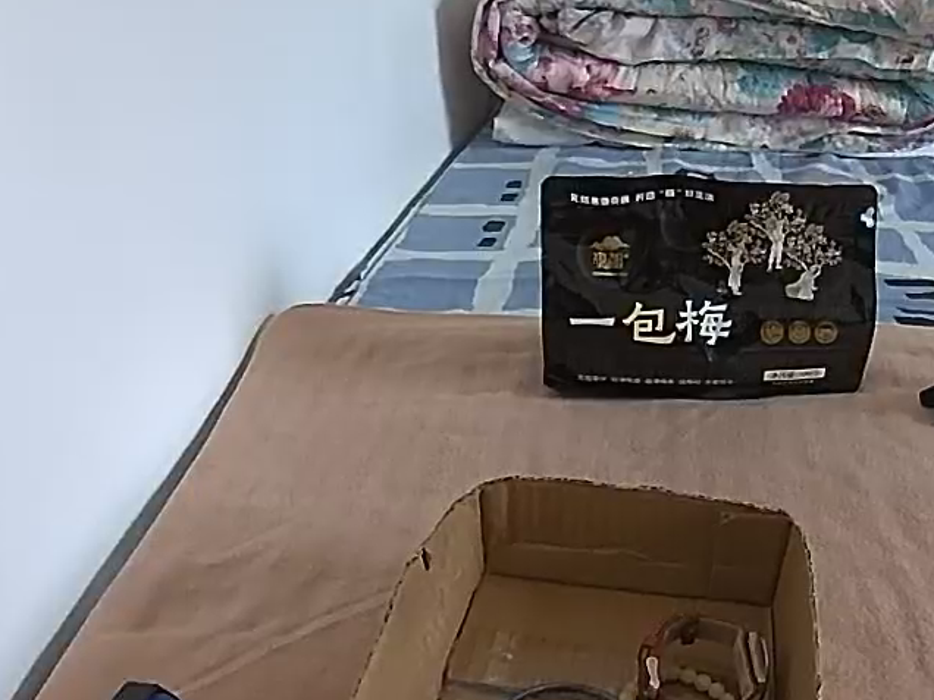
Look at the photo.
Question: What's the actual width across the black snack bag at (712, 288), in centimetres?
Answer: Probably around 15.5 cm.

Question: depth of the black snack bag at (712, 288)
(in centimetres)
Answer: 60.5 cm from the camera.

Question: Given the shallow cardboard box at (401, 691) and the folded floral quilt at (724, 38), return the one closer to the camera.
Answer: The shallow cardboard box is the nearer one.

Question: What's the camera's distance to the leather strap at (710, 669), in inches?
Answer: I'd estimate 16.4 in.

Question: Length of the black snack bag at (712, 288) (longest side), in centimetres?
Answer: It comes to about 23.8 cm.

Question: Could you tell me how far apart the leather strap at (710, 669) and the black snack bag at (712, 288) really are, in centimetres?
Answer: ~28.7 cm

